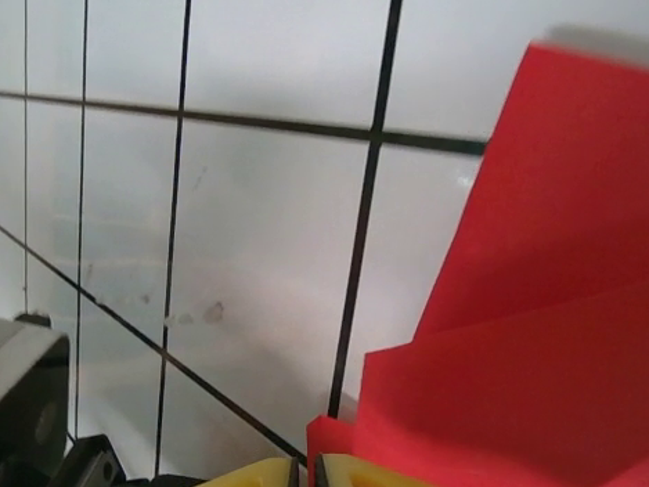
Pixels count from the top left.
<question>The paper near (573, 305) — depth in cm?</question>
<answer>11.0 cm</answer>
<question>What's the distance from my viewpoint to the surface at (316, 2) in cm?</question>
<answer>15.8 cm</answer>
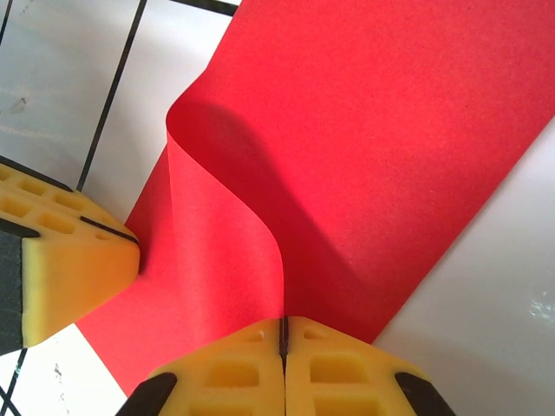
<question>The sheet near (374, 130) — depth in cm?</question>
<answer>9.2 cm</answer>
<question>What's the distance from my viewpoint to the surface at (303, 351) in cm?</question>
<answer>7.1 cm</answer>
